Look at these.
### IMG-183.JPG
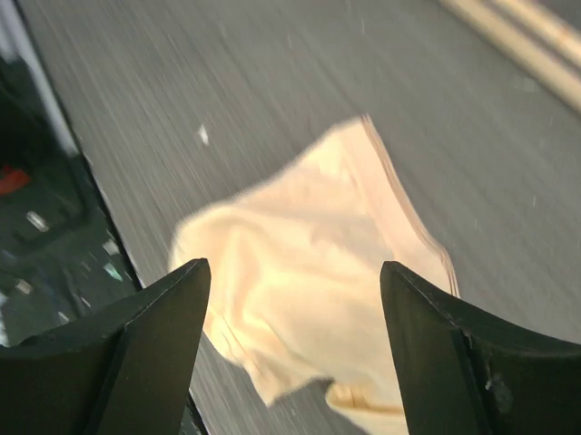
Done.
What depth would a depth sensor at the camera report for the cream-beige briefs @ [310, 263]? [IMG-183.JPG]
I'd say 26.8 cm.
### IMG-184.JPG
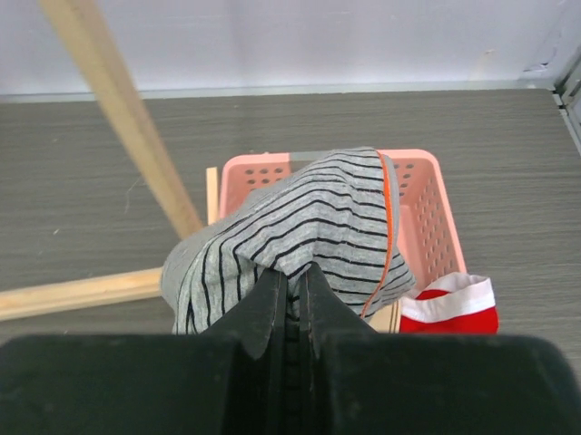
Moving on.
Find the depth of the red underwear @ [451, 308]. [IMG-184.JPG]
That's 29.7 cm.
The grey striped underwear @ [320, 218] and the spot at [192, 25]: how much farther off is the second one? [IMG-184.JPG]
My estimate is 35.9 cm.
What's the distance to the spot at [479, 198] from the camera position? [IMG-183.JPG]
31.4 cm.
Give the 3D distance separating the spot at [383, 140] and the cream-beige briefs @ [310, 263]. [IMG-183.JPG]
13.7 cm or so.
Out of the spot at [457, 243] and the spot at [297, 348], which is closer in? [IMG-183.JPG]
The spot at [297, 348], I think.
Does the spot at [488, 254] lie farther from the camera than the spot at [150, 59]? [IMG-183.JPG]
Nope.
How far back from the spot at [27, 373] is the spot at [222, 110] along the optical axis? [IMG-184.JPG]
Something like 51.1 cm.
